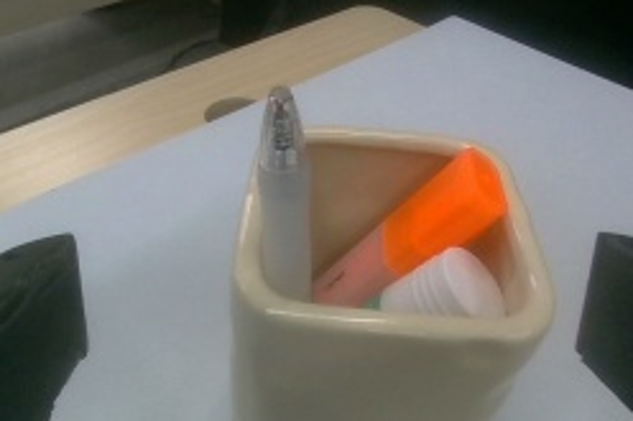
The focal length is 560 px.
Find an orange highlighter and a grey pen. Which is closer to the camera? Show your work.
Orange highlighter: at (453, 207), depth ≈ 16.0 cm
Grey pen: at (282, 156), depth ≈ 11.0 cm
Comparison: 11.0 < 16.0
Closer to the camera: grey pen
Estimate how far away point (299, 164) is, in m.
0.113
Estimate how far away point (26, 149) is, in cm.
37.5
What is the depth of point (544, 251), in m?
0.301
